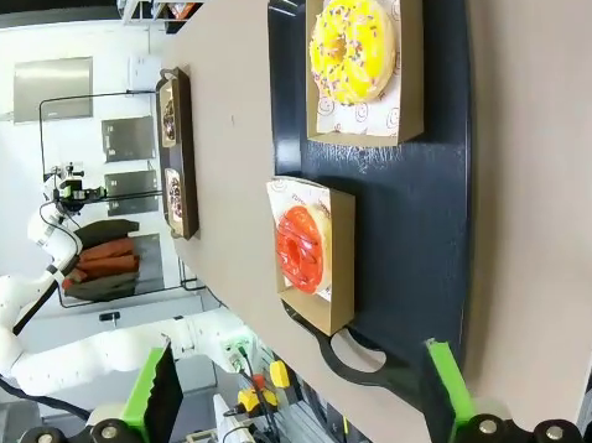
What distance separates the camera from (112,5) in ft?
13.066

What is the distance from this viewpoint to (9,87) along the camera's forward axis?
3.578 meters

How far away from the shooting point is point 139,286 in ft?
14.224

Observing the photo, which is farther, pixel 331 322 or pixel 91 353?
pixel 91 353

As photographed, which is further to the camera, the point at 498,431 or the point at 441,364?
the point at 441,364

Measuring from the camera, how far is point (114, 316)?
4.239 m

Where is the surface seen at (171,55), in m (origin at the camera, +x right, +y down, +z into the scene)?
(-0.318, -0.429, 1.072)

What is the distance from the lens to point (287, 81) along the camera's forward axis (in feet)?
1.612

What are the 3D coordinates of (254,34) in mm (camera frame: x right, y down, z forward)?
(-58, -266, 599)

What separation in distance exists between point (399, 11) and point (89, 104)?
432.6 cm

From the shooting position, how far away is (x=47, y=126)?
3.794 m

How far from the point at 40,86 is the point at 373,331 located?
4390mm

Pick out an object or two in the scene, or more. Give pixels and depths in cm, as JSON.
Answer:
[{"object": "glossy red donut", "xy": [301, 250], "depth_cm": 46.1}, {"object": "yellow sprinkled donut", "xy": [351, 46], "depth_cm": 33.6}]

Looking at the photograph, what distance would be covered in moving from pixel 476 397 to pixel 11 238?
4468 millimetres

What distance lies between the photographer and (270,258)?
0.637 m

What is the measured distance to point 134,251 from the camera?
4268mm

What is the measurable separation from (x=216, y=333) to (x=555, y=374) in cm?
98.1

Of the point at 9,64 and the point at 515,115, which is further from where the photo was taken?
the point at 9,64
